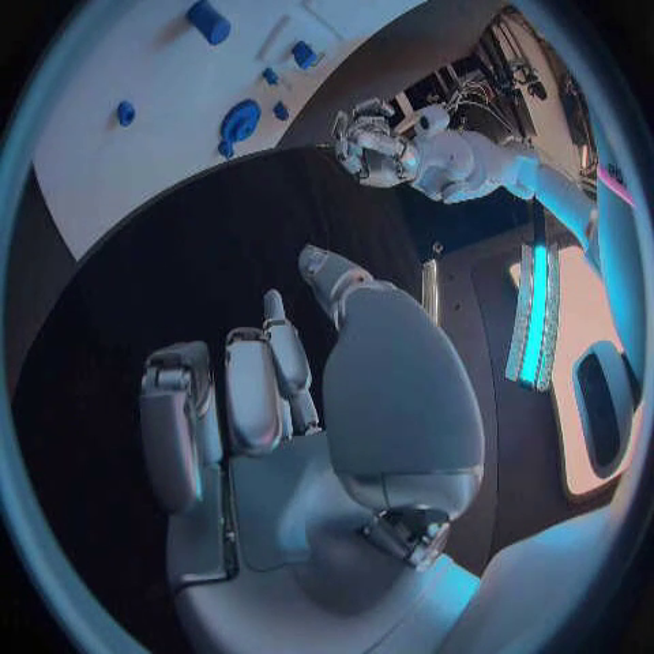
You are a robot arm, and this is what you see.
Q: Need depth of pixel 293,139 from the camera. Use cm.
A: 35.2 cm, roughly.
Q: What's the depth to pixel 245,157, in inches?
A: Estimated at 11.0 in.
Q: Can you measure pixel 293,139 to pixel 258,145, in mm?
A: ~126 mm
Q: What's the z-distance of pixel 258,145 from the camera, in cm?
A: Looks like 27.3 cm.
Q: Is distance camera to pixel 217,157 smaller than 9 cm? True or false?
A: False
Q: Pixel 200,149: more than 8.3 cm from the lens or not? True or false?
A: True
